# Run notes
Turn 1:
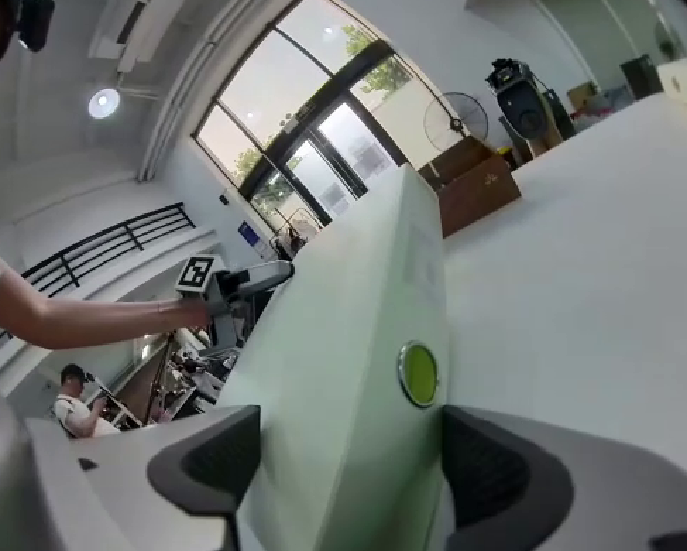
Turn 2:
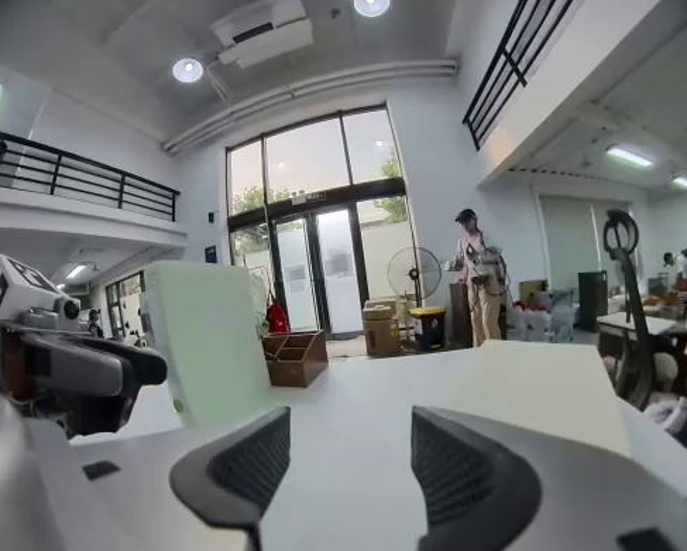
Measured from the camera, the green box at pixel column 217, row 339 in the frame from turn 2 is 35 centimetres away.
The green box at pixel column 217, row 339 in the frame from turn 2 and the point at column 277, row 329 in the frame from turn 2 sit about 320 centimetres from each other.
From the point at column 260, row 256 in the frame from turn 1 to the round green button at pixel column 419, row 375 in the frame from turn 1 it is 428 centimetres.
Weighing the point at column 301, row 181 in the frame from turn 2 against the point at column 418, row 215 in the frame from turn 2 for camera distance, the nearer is the point at column 418, row 215 in the frame from turn 2.
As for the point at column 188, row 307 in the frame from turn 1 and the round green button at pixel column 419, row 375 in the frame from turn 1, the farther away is the point at column 188, row 307 in the frame from turn 1.
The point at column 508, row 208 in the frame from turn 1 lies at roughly 25 centimetres from the camera.
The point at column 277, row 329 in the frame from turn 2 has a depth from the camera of 333 centimetres.
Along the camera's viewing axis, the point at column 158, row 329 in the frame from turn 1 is 26 centimetres out.
